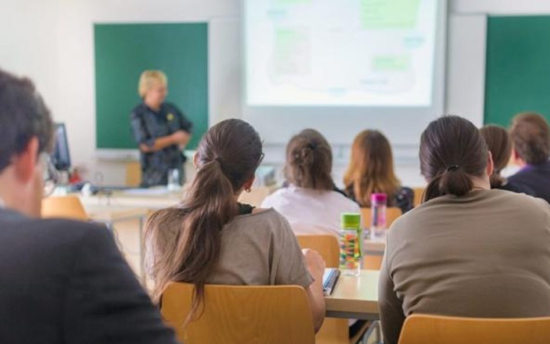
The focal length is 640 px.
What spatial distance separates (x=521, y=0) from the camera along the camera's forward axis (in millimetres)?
5664

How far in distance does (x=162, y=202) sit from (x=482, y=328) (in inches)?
136

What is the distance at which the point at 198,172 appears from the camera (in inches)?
74.7

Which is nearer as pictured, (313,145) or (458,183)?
(458,183)

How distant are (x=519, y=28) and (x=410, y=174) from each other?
1614 mm

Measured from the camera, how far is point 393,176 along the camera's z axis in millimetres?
3523

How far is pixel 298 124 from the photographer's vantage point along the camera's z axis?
6.19 metres

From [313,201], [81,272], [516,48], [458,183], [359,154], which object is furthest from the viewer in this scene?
[516,48]

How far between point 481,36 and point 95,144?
398 centimetres

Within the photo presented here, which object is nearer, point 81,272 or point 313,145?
point 81,272

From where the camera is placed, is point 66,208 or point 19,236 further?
point 66,208

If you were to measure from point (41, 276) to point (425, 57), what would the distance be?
5.50 m

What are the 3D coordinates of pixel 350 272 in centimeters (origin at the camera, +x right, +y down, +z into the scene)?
(28, 37, 234)

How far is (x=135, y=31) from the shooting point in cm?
646

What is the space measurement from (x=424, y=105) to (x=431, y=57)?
1.46 ft

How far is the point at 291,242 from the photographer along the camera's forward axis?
187 cm

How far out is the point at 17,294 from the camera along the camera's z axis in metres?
0.73

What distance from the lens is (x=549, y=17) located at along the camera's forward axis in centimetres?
562

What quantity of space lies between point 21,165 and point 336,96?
5.43 meters

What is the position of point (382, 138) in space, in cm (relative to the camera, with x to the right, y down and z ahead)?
(59, -18, 349)

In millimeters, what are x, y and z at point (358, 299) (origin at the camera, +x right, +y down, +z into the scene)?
(260, 395, 1982)

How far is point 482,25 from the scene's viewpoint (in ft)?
18.7

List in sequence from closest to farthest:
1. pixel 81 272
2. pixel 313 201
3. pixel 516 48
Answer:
pixel 81 272 < pixel 313 201 < pixel 516 48
